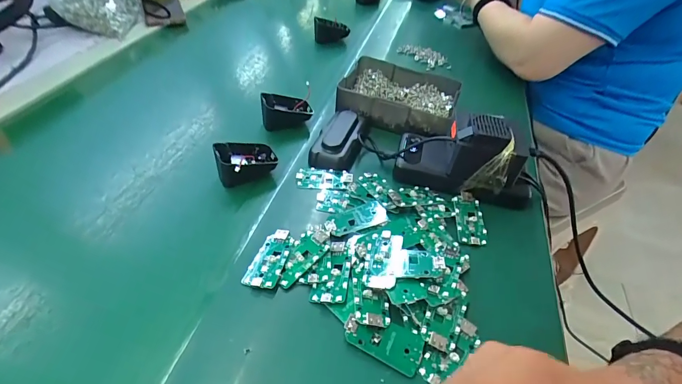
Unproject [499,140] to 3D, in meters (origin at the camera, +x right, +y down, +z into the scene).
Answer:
(0.164, -0.053, 0.387)

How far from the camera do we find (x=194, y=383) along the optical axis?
0.27 metres

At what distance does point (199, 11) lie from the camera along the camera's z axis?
97.5 cm

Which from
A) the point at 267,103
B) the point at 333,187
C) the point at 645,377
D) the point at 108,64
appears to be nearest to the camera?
the point at 645,377

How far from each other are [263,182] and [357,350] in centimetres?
22.7

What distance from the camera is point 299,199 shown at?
41.2 cm

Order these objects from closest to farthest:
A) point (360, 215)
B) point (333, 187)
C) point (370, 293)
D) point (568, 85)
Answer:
point (370, 293)
point (360, 215)
point (333, 187)
point (568, 85)

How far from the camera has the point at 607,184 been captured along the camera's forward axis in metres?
0.69

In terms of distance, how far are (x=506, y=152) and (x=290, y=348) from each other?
0.28 metres

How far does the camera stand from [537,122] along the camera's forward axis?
0.67 metres

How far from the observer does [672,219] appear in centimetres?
155.6

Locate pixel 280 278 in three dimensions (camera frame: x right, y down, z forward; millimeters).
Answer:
(-54, 77, 332)

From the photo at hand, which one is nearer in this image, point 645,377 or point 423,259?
point 645,377

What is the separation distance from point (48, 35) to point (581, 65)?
3.139ft

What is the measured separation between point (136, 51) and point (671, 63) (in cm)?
97.5

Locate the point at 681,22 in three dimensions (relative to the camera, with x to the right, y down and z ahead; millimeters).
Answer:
(517, -256, 569)

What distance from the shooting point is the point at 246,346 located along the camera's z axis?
295mm

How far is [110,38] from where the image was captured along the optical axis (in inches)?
28.02

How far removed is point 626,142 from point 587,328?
692 mm

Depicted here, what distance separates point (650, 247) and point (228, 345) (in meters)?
1.74

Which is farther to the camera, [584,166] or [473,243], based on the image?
[584,166]

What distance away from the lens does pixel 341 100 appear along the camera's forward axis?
509 millimetres

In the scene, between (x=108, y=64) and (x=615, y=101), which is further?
(x=108, y=64)
